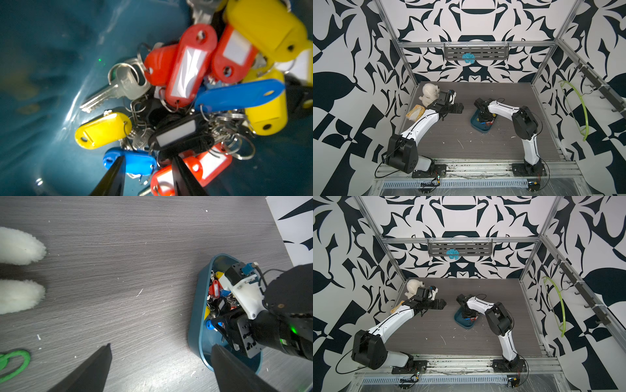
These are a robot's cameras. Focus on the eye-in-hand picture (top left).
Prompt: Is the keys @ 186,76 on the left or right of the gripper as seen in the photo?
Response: The answer is right.

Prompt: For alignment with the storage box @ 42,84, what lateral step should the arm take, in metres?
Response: Looks like 0.058 m to the left.

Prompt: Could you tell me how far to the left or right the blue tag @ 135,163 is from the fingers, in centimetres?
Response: My estimate is 1.5 cm to the left.

